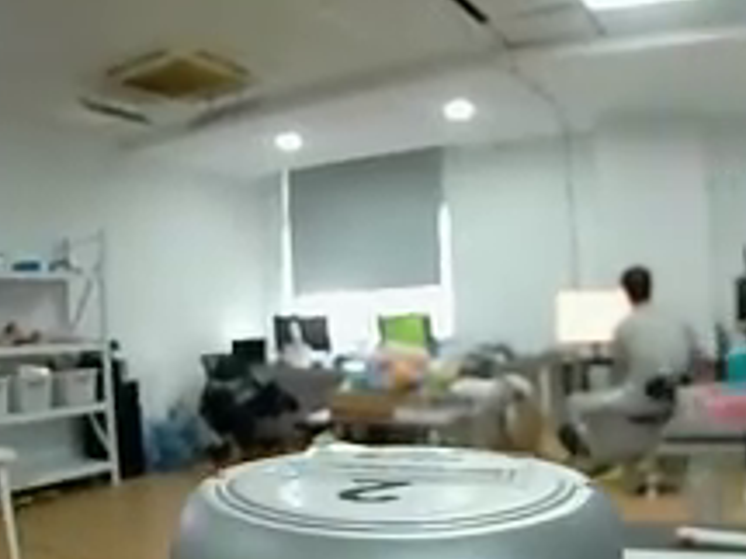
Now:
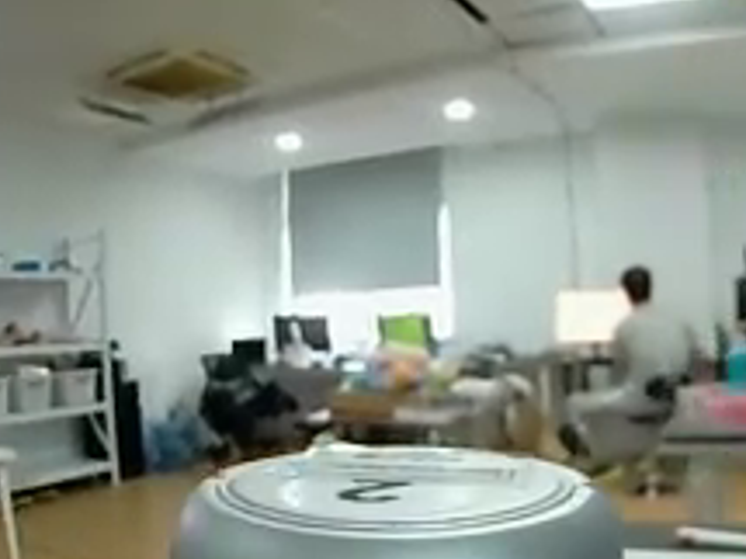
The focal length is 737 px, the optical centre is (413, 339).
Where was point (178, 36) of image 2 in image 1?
[178, 36]
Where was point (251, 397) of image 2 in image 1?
[251, 397]
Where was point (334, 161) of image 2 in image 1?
[334, 161]
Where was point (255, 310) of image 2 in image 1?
[255, 310]
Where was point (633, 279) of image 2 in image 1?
[633, 279]
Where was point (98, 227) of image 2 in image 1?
[98, 227]
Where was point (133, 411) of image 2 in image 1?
[133, 411]
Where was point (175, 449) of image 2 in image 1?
[175, 449]
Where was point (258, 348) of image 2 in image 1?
[258, 348]
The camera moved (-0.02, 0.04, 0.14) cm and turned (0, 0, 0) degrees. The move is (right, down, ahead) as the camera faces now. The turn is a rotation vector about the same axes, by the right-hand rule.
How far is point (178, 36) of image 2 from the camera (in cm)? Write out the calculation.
Same point in image 1: (178, 36)
Lens distortion: too large to triangulate
Depth by eye ≈ 355.9 cm
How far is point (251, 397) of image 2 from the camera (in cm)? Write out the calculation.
Same point in image 1: (251, 397)
Lens distortion: small
Without the rotation = (251, 397) rotated by (0, 0, 0) degrees = (251, 397)
Parallax in x = 251 - 251 = 0 px, too small to triangulate
Depth by eye ≈ 536.8 cm
